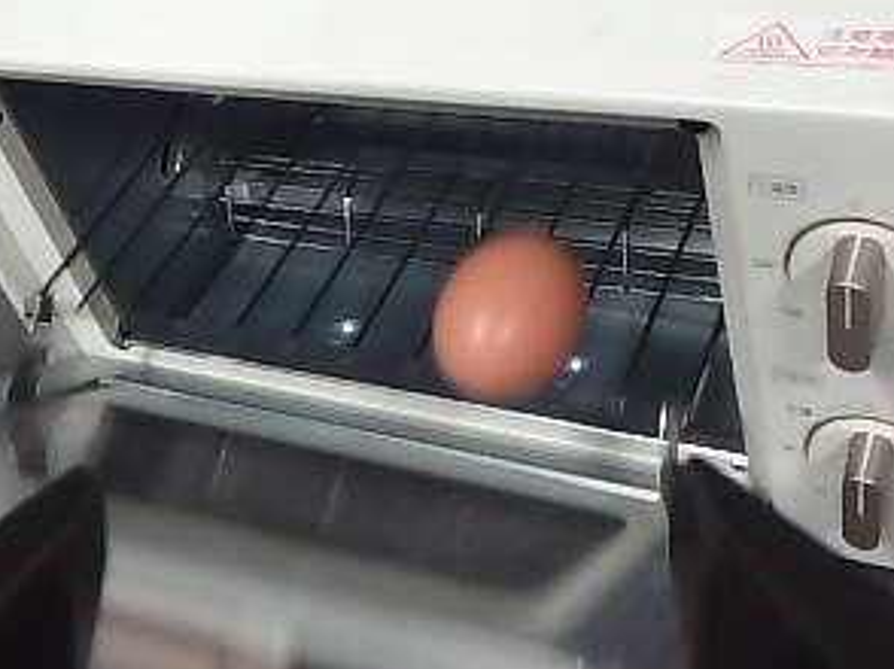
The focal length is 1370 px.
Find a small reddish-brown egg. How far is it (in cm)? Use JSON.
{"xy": [509, 314], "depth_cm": 44.0}
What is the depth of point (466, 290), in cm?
45.1
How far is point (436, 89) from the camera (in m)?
0.369
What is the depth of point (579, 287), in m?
0.455
